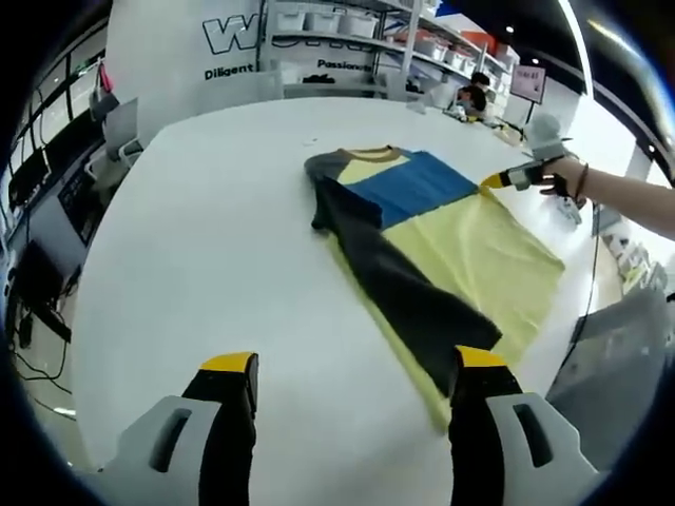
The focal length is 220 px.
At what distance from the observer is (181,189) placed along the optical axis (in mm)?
272

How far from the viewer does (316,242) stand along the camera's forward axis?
0.743ft

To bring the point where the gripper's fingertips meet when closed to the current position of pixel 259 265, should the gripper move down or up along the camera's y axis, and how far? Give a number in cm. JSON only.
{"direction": "up", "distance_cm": 3.9}

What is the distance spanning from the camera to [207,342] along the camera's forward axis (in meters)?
0.153

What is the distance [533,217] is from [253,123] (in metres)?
0.628

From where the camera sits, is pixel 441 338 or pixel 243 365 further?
pixel 441 338

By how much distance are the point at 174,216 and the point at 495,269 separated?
1.347 ft

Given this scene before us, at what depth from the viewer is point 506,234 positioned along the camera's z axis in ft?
0.845

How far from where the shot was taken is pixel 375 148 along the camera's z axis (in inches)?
14.51

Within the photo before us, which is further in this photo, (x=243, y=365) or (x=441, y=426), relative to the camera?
(x=441, y=426)

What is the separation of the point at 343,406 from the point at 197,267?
189 mm

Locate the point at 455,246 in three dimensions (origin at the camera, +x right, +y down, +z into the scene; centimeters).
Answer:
(12.8, -0.8, 23.3)

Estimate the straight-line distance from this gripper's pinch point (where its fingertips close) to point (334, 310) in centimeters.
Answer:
6.0

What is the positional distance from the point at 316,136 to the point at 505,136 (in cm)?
82.1

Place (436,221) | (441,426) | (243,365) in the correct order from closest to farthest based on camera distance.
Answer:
1. (243,365)
2. (441,426)
3. (436,221)

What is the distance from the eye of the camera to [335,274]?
206 millimetres

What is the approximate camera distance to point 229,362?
0.087 m

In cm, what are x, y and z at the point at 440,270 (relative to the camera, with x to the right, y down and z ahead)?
(9.8, 1.7, 21.1)

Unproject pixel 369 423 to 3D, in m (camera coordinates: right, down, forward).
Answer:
(0.020, 0.125, 0.129)

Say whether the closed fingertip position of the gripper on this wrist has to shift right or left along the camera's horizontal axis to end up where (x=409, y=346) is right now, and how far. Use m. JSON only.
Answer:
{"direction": "right", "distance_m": 0.057}

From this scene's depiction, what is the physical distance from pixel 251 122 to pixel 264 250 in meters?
0.403

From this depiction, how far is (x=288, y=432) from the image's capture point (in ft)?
0.392

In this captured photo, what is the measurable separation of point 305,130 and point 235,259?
0.327m

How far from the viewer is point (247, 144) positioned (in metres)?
0.357

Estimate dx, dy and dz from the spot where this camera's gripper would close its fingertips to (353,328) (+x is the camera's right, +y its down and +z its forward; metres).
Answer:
(0.011, 0.011, 0.052)

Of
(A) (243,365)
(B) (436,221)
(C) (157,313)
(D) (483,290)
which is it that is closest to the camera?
(A) (243,365)

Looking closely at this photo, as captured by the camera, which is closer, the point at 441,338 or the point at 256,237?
the point at 441,338
